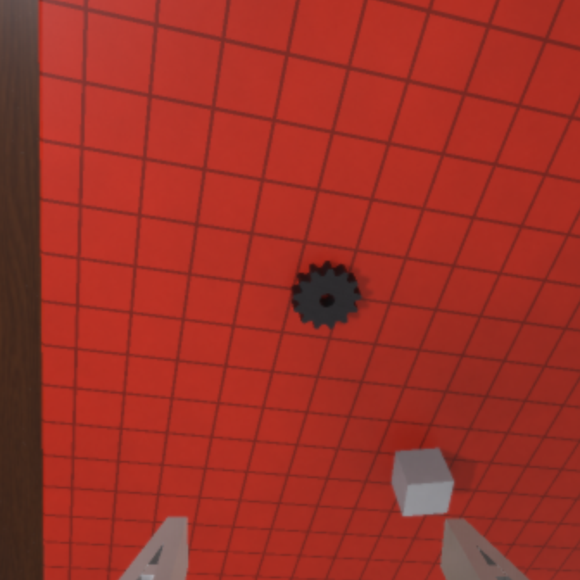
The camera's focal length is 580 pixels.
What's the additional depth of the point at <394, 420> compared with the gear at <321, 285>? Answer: 7.8 centimeters
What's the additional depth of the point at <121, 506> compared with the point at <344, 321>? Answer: 7.7 centimeters
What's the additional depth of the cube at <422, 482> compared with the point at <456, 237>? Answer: 5.7 centimeters
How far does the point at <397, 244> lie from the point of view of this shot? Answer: 37.6 centimeters
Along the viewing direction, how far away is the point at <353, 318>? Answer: 39.9 centimeters
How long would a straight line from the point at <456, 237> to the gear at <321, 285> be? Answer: 9.2 centimeters
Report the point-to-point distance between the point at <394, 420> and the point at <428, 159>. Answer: 20.2 centimeters
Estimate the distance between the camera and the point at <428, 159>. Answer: 35.2 centimeters
